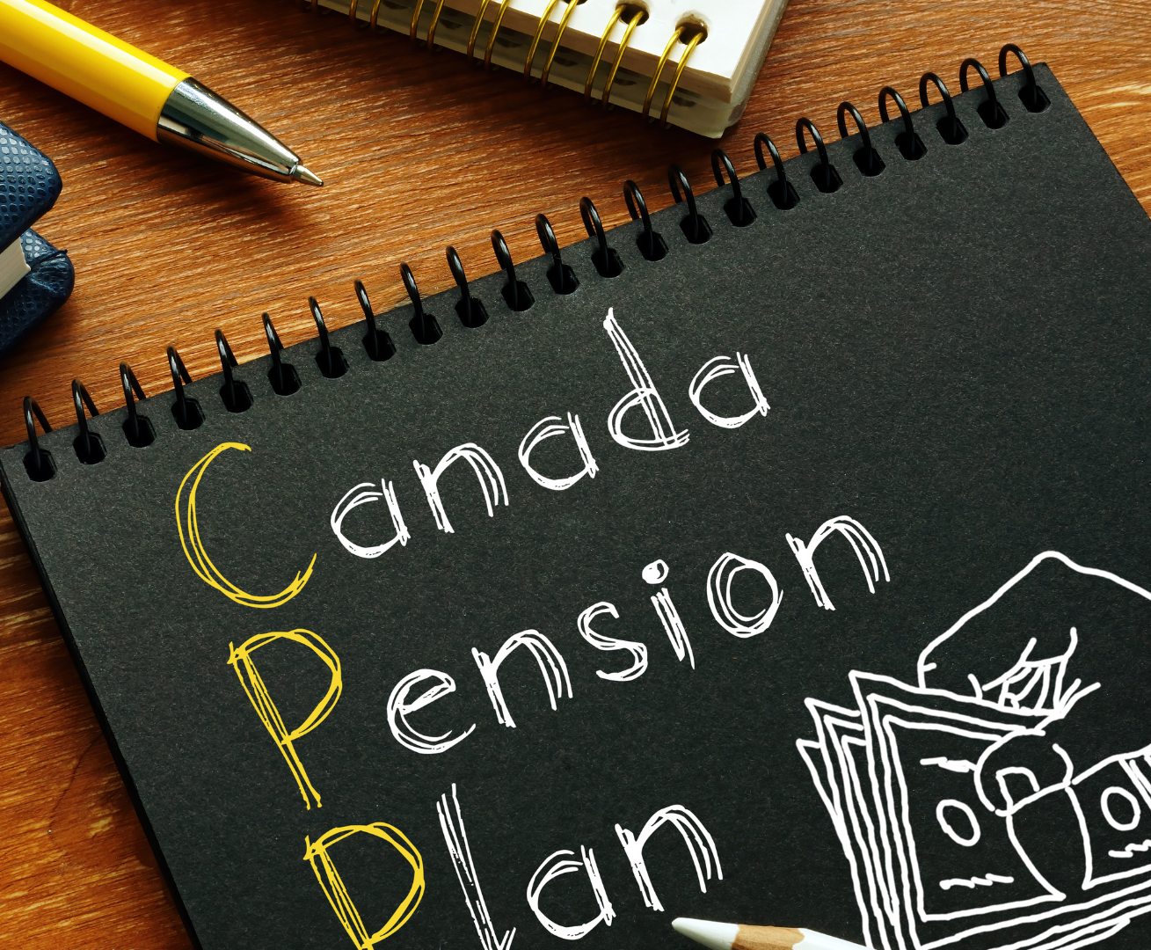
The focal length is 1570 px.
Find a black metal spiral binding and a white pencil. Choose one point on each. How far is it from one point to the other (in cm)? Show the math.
Black metal spiral binding: pixel (555, 272), depth: about 22.4 cm
White pencil: pixel (759, 938), depth: about 20.1 cm
Difference across the image: about 9.2 cm
Depth difference = 22.4 - 20.1 = 2.3 cm
Distance = sqrt(difference across the image^2 + depth difference^2) = sqrt(9.2^2 + 2.3^2) = 9.5 cm
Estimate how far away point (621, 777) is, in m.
0.206
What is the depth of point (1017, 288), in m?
0.224
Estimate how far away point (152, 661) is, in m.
0.208
